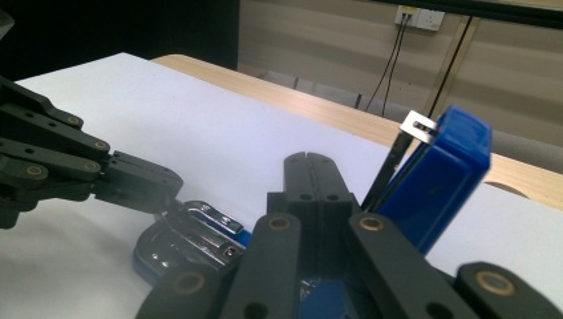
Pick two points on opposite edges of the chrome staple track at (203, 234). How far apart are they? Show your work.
Actual span ≈ 3.7 cm
Edges: (176, 249), (232, 219)
Span in the image = √((232 − 176)² + (249 − 219)²) = 64 px
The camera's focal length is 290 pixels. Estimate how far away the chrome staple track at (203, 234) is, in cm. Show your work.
Distance = focal length × actual span ÷ span in the image = 290 × 3.7 ÷ 64 = 16.8 cm
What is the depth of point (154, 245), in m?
0.167
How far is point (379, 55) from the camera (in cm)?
124.2
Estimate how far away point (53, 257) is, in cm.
17.6
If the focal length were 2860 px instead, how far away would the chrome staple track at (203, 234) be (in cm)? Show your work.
Distance = focal length × actual span ÷ span in the image = 2860 × 3.7 ÷ 64 = 165.3 cm
